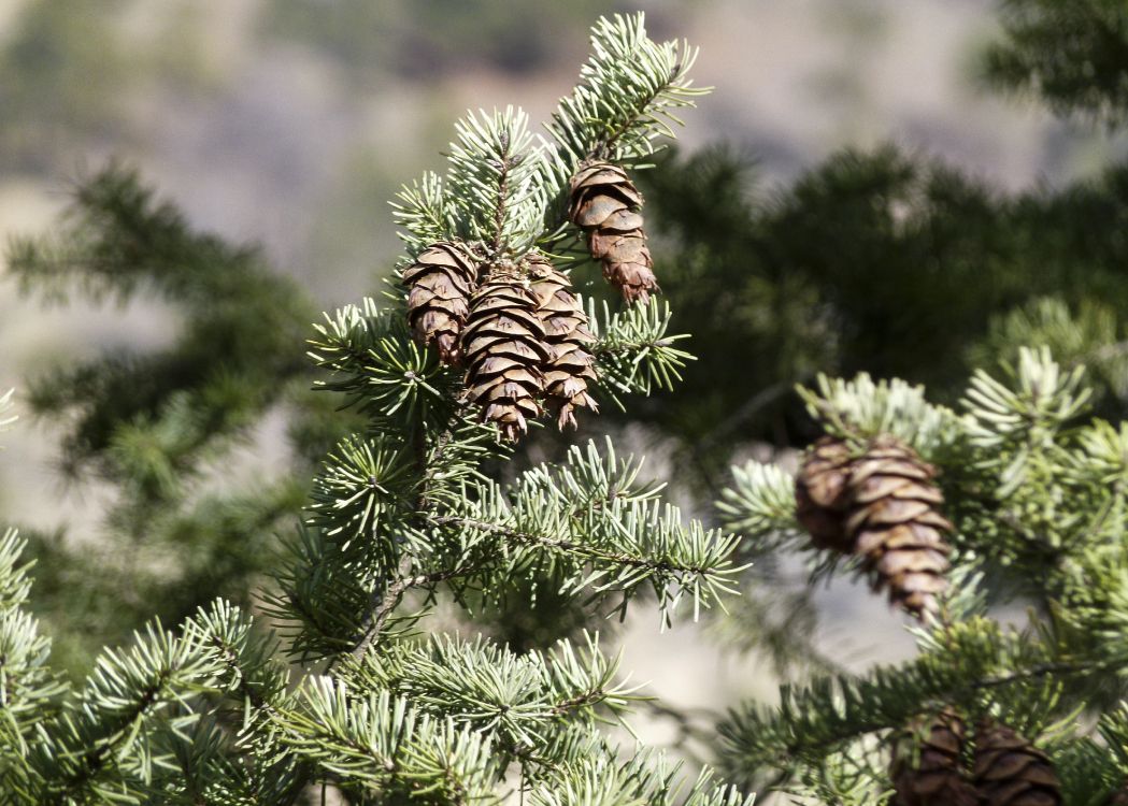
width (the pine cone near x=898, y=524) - 3.1 cm
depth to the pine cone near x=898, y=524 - 56.8 cm
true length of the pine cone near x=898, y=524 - 6.2 cm
